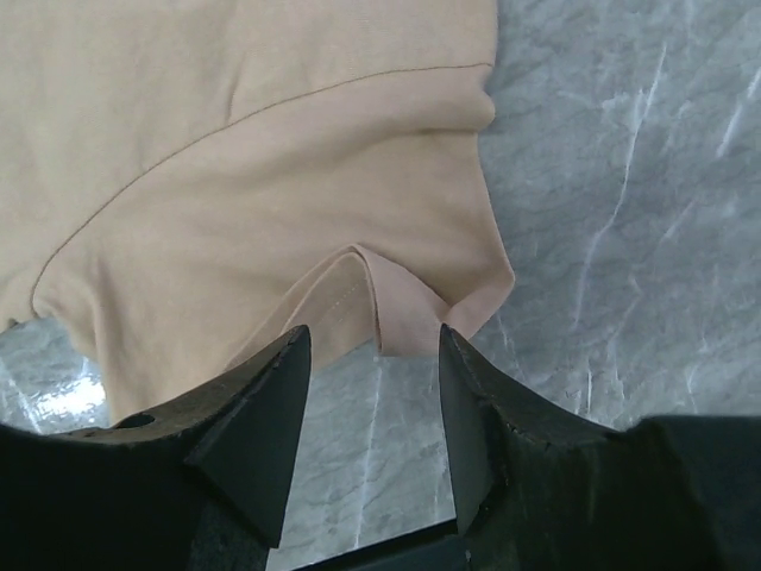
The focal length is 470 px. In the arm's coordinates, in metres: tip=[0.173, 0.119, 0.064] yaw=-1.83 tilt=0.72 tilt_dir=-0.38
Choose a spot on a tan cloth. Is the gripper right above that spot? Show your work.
Tan cloth: at (231, 171)
Going straight down, the gripper lands at: (371, 334)
Gap right in the picture ≈ -0.055 m
Gap up in the picture ≈ 0.056 m
Picture right, in the arm's axes = (cos(yaw), sin(yaw)) = (cos(-1.83), sin(-1.83)) = (-0.256, -0.967)
Picture up, in the arm's axes = (-sin(yaw), cos(yaw)) = (0.967, -0.256)
Move = gap right × picture right + gap up × picture up = -0.055 × (-0.256, -0.967) + 0.056 × (0.967, -0.256) = (0.068, 0.039) m
New position = tip + move = (0.173, 0.119) + (0.068, 0.039) = (0.241, 0.158) m
Length of the move = √(0.068² + 0.039²) = 0.078 m
Lined up (within 0.02 m)? 0.078 ≥ 0.02, so no
